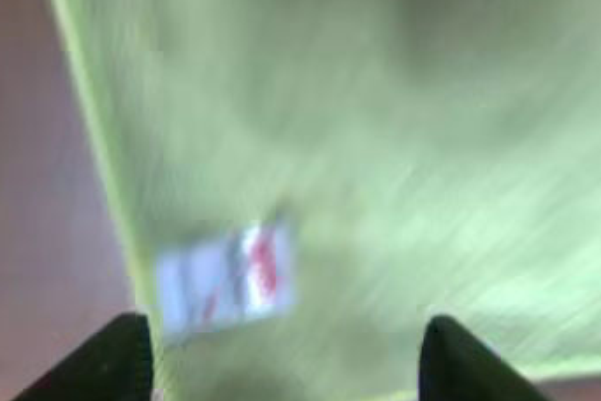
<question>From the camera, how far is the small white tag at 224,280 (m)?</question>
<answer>0.156 m</answer>
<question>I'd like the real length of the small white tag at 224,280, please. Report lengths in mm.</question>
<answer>41 mm</answer>
